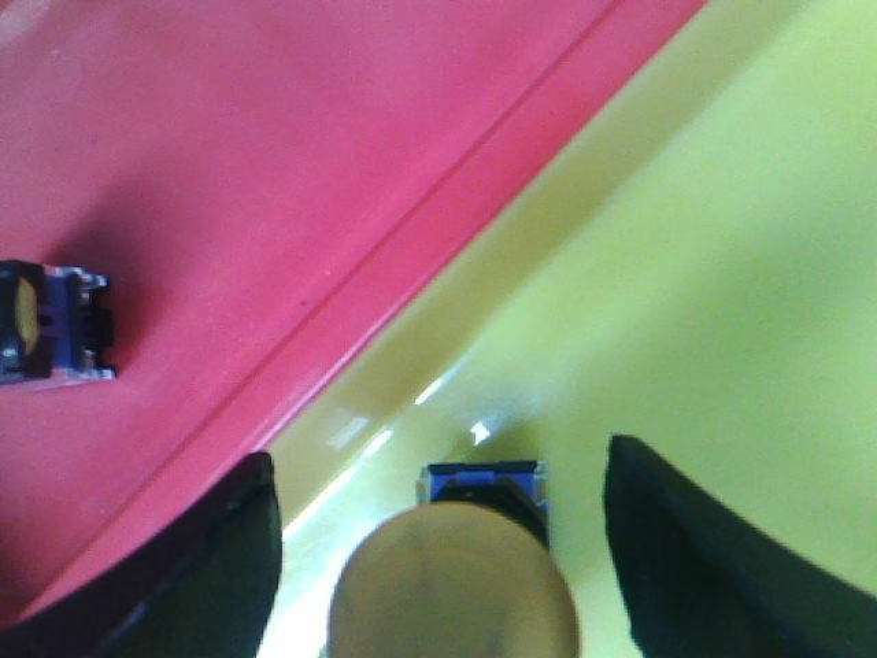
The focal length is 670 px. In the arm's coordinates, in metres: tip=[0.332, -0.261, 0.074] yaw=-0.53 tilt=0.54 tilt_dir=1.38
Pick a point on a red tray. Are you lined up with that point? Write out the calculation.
Red tray: at (276, 165)
Going straight down, the gripper lands at: (451, 498)
Offset right in the picture ≈ -0.058 m
Offset up in the picture ≈ 0.085 m
Picture right, in the arm's axes = (cos(yaw), sin(yaw)) = (cos(-0.53), sin(-0.53)) = (0.863, -0.506)
Picture up, in the arm's axes = (-sin(yaw), cos(yaw)) = (0.506, 0.863)
Move = offset right × picture right + offset up × picture up = -0.058 × (0.863, -0.506) + 0.085 × (0.506, 0.863) = (-0.007, 0.103) m
Goal = tip + move = (0.332, -0.261) + (-0.007, 0.103) = (0.325, -0.158) m
Distance to move = √((-0.007)² + 0.103²) = 0.103 m
Lined up (within 0.02 m)? 0.103 ≥ 0.02, so no
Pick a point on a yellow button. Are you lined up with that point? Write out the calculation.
Yellow button: at (455, 583)
Going straight down, the gripper lands at: (451, 498)
Offset right in the picture ≈ 0.002 m
Offset up in the picture ≈ -0.010 m
Picture right, in the arm's axes = (cos(yaw), sin(yaw)) = (cos(-0.53), sin(-0.53)) = (0.863, -0.506)
Picture up, in the arm's axes = (-sin(yaw), cos(yaw)) = (0.506, 0.863)
Move = offset right × picture right + offset up × picture up = 0.002 × (0.863, -0.506) + (-0.010) × (0.506, 0.863) = (-0.003, -0.010) m
Goal = tip + move = (0.332, -0.261) + (-0.003, -0.010) = (0.329, -0.271) m
Distance to move = √((-0.003)² + (-0.010)²) = 0.010 m
Lined up (within 0.02 m)? 0.010 < 0.02, so yes
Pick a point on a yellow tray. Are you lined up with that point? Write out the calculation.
Yellow tray: at (713, 274)
Going straight down, the gripper lands at: (451, 498)
Offset right in the picture ≈ 0.056 m
Offset up in the picture ≈ 0.048 m
Picture right, in the arm's axes = (cos(yaw), sin(yaw)) = (cos(-0.53), sin(-0.53)) = (0.863, -0.506)
Picture up, in the arm's axes = (-sin(yaw), cos(yaw)) = (0.506, 0.863)
Move = offset right × picture right + offset up × picture up = 0.056 × (0.863, -0.506) + 0.048 × (0.506, 0.863) = (0.073, 0.013) m
Goal = tip + move = (0.332, -0.261) + (0.073, 0.013) = (0.405, -0.248) m
Distance to move = √(0.073² + 0.013²) = 0.074 m
Lined up (within 0.02 m)? 0.074 ≥ 0.02, so no
